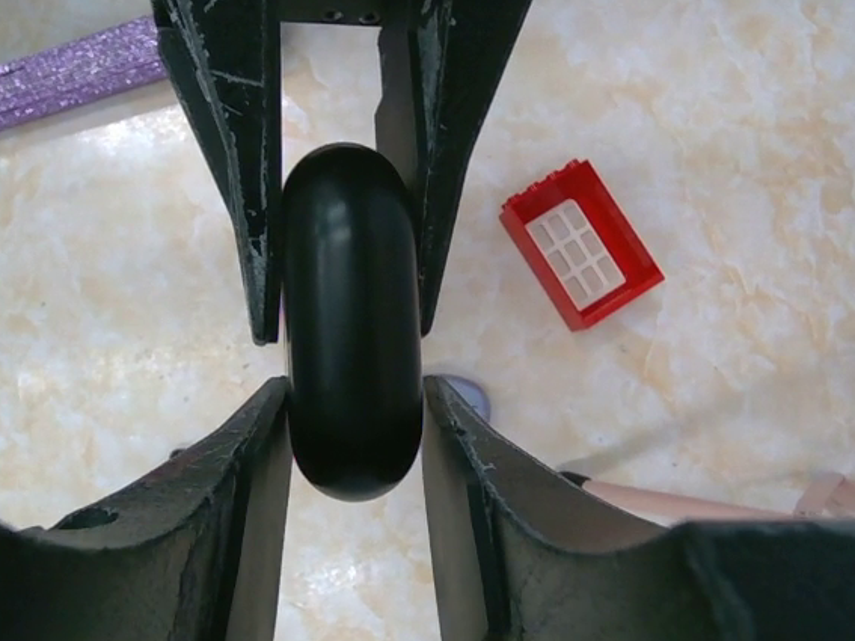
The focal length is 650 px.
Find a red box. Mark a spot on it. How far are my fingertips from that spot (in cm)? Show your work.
Where the fingertips would meet: at (358, 390), depth ≈ 14.9 cm
Red box: at (576, 242), depth ≈ 46.4 cm
Forward = object depth - fingertip depth = 46.4 - 14.9 = 31.5 cm
Right of the fingertips ≈ 14.7 cm
Down from the fingertips ≈ -6.2 cm
Distance = sqrt(forward^2 + right^2 + down^2) = sqrt(31.5^2 + 14.7^2 + (-6.2)^2) = 35.3 cm
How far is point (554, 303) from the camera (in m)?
0.454
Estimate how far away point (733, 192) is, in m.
0.475
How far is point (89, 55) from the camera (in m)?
0.425
